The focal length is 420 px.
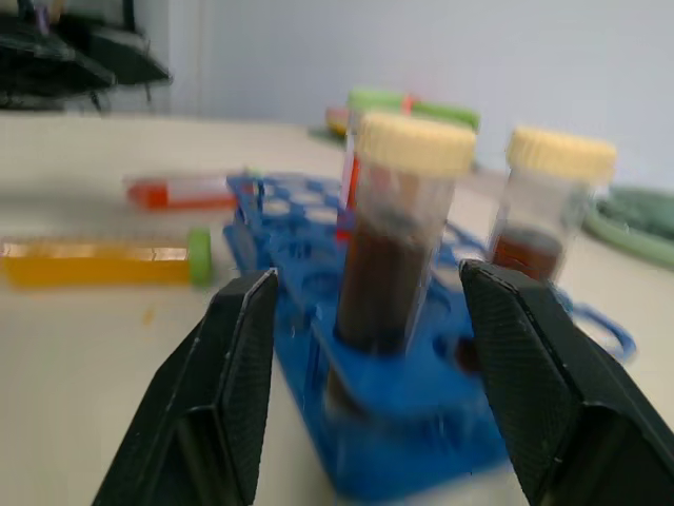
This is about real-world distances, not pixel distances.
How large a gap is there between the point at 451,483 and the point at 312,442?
0.172ft

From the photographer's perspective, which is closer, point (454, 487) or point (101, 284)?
point (454, 487)

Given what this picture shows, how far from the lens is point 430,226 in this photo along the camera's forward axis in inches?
4.84

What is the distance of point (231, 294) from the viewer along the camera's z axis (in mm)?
80

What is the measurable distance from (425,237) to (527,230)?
5.3 cm

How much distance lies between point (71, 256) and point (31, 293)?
27mm

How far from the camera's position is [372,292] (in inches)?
5.11

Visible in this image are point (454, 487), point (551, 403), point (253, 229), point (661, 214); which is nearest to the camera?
point (551, 403)

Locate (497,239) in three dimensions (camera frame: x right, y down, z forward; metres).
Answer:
(0.065, -0.005, 0.161)

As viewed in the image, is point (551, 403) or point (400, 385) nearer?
point (551, 403)

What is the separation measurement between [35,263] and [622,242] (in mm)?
498

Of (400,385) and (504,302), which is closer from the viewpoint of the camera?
(504,302)

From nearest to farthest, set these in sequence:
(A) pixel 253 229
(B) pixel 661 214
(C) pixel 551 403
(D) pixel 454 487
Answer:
(C) pixel 551 403 < (D) pixel 454 487 < (A) pixel 253 229 < (B) pixel 661 214

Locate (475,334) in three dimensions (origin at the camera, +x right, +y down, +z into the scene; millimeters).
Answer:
(33, 18, 94)

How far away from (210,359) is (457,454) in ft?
0.397

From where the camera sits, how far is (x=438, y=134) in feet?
0.370

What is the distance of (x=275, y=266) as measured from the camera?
19.0 cm

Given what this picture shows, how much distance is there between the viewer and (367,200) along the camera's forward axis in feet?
0.405

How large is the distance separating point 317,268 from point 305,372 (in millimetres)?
47

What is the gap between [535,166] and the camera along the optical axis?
14.2cm

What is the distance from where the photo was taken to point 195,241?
25.4cm

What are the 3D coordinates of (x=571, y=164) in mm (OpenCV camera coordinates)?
(80, -30, 137)

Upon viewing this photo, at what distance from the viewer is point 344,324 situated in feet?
0.461
